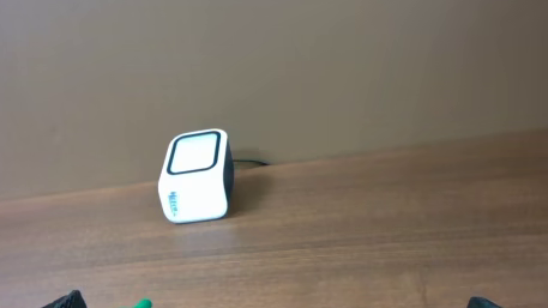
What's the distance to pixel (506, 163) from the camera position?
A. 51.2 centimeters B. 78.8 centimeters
A. 51.2 centimeters
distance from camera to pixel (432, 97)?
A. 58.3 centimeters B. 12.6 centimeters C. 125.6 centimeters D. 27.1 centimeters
A. 58.3 centimeters
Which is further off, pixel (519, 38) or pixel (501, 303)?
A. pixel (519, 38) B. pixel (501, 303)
A. pixel (519, 38)
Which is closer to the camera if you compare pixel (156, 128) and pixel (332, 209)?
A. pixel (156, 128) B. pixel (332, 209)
B. pixel (332, 209)
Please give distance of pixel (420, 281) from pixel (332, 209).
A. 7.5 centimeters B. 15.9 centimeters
B. 15.9 centimeters
